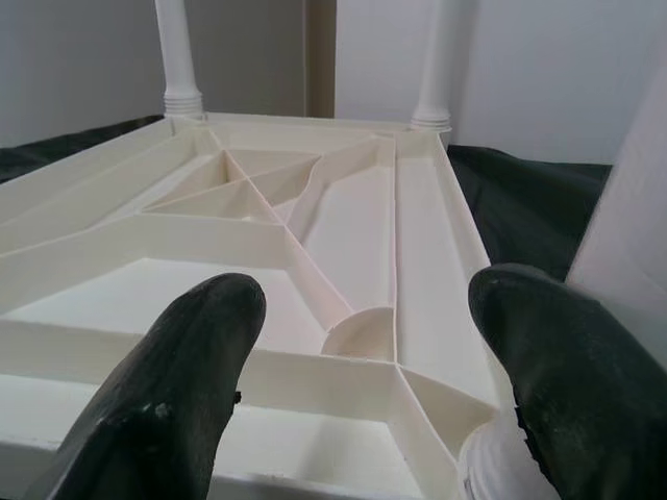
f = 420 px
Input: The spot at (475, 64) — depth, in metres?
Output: It's roughly 0.531 m from the lens.
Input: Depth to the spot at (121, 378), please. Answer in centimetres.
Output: Looks like 6.2 cm.
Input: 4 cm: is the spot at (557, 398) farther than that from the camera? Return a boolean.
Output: True
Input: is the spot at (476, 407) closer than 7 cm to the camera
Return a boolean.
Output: False
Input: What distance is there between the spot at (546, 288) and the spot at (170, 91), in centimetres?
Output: The distance is about 54.9 cm.
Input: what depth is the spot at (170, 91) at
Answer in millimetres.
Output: I'd estimate 526 mm.
